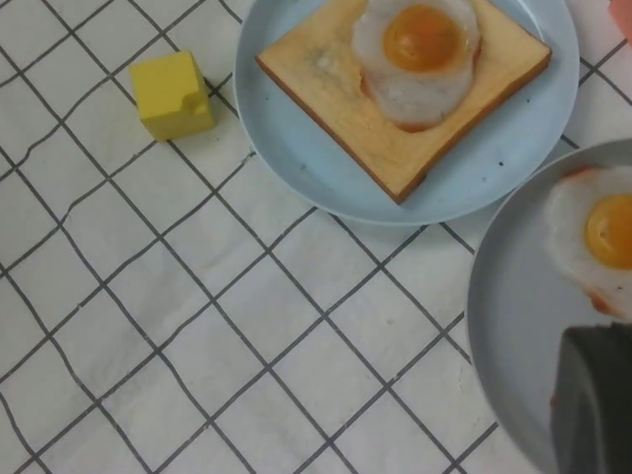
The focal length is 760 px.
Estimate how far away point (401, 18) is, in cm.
41.7
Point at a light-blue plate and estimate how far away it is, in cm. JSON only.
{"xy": [498, 155], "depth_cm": 41.5}
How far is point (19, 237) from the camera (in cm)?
43.9
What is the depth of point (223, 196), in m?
0.430
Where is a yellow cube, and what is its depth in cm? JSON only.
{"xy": [167, 79], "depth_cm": 41.9}
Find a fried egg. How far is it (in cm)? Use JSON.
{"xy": [415, 39], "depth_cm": 40.9}
